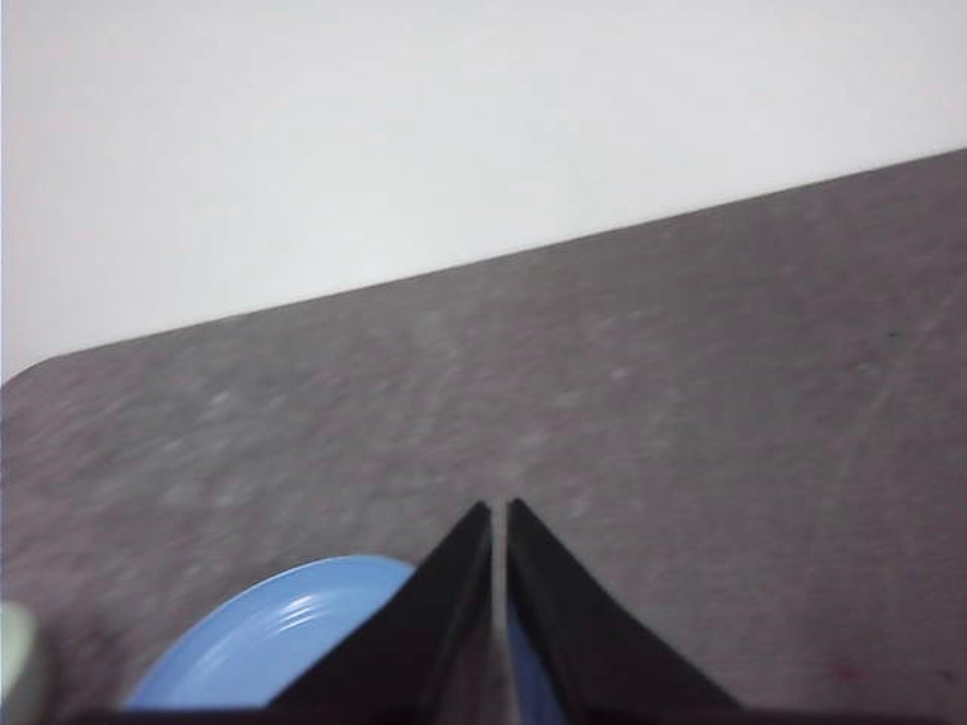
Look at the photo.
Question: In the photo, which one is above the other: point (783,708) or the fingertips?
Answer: In the photo, the fingertips are above point (783,708).

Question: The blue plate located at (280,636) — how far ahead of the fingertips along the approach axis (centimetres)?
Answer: Ignoring sideways offset, the blue plate located at (280,636) is ahead of the fingertips along the approach axis by 20.7 centimetres.

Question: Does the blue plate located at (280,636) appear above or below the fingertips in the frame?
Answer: The blue plate located at (280,636) appears below the fingertips in the frame.

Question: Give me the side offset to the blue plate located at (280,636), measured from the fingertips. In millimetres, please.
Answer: With respect to the gripper tips, the lateral displacement of the blue plate located at (280,636) is 125 millimetres to the left.

